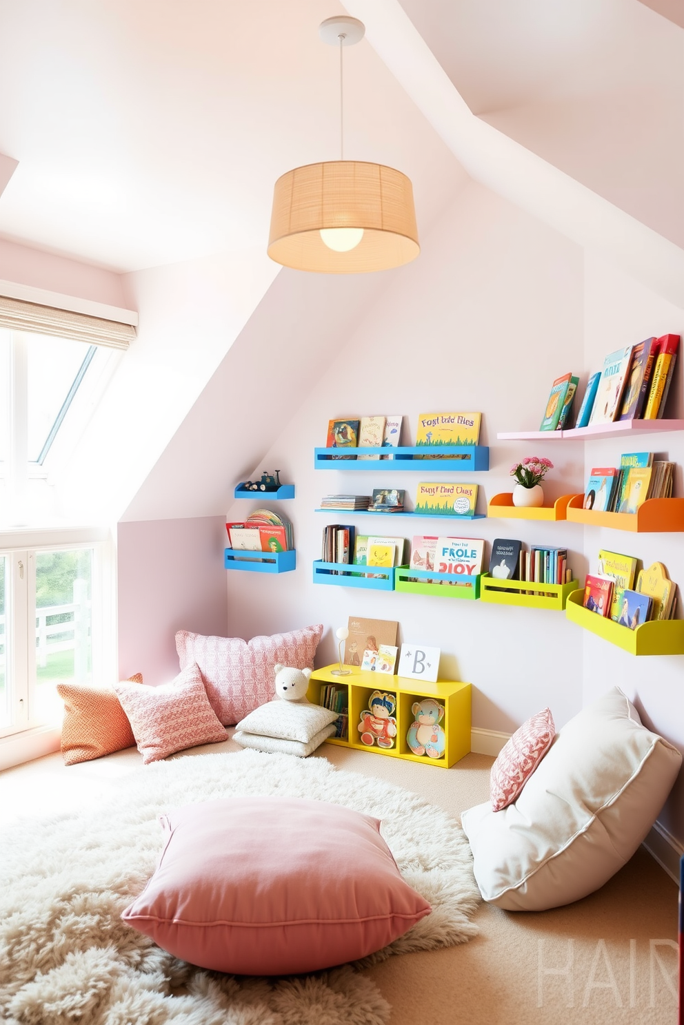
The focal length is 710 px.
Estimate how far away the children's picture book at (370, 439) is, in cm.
364.6
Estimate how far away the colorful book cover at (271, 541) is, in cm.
400.4
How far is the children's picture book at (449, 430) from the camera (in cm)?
341.6
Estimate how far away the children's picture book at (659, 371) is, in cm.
218.6
